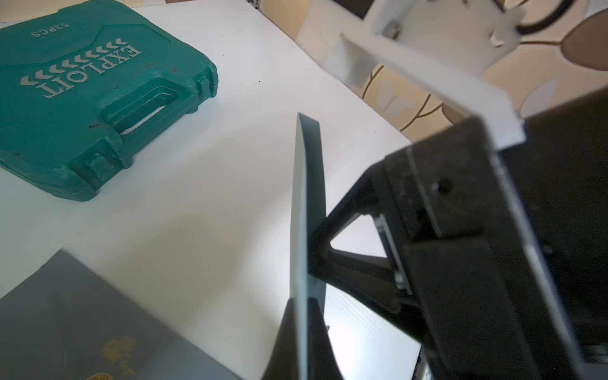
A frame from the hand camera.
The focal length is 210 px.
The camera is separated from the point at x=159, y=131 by 10.6 in.
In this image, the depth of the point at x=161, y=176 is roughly 10.5 in.
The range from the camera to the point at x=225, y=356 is 8.1 in.
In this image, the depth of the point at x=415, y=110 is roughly 20.1 in.
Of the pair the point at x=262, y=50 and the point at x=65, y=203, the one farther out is the point at x=262, y=50.
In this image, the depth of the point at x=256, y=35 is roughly 18.9 in.
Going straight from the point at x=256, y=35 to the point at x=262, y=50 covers 2.0 in.
